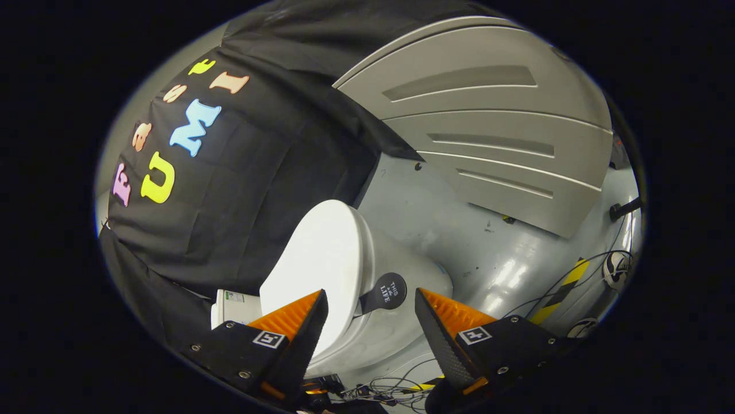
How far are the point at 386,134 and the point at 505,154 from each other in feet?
2.752

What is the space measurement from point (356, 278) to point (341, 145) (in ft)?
3.346

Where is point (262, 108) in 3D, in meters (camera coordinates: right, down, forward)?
(-0.632, -0.699, 0.774)

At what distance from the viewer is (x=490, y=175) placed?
0.286 meters

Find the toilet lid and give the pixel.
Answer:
(321,259)

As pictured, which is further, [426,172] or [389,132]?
[389,132]

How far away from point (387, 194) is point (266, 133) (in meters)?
0.782

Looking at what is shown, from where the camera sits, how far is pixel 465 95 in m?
0.145

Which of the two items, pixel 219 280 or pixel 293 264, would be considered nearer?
pixel 293 264

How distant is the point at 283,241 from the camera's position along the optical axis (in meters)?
0.974

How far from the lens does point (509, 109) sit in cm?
12.3

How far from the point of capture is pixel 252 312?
373 millimetres

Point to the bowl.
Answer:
(402,287)

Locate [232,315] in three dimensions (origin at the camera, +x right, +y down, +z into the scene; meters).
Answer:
(-0.367, 0.302, 0.318)

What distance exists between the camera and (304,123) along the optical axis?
913 millimetres

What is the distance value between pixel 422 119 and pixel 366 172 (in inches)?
36.07

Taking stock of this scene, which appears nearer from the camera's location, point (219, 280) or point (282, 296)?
point (282, 296)

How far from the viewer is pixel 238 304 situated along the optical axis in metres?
0.370

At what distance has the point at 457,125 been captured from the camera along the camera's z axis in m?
0.213
